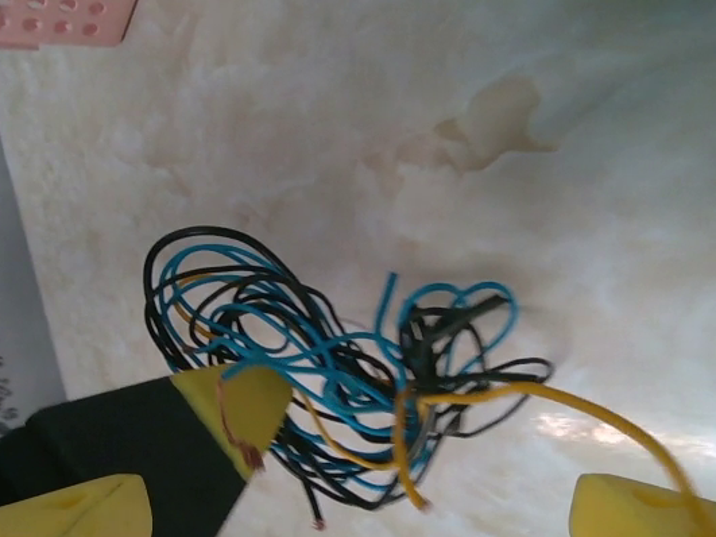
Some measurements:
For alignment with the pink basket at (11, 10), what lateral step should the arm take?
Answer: Left: 16.9 cm
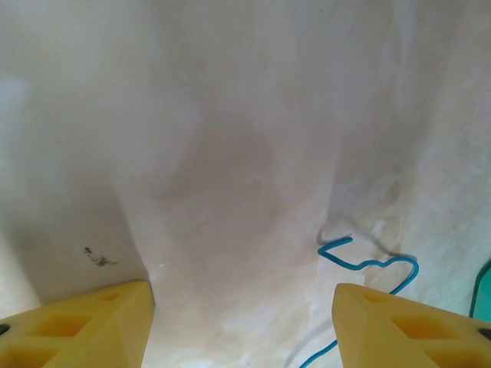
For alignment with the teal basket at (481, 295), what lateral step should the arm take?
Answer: Right: 15.4 cm
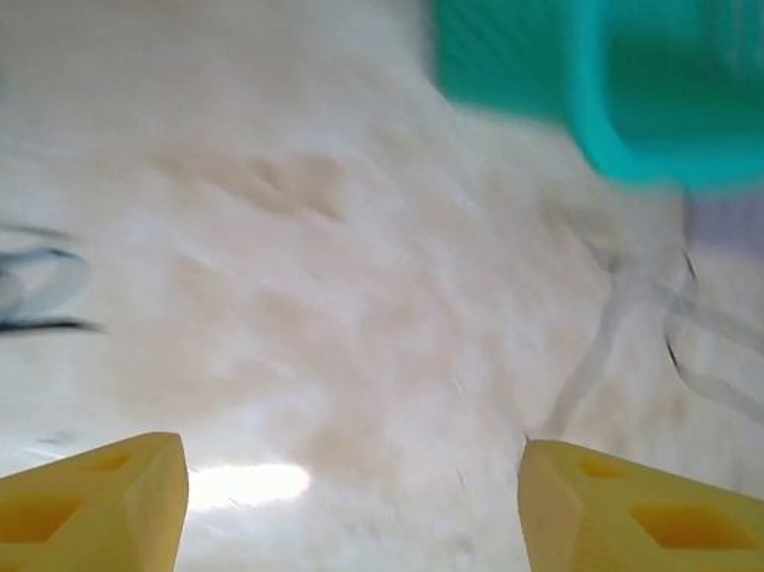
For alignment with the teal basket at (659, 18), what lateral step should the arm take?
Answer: Right: 18.1 cm
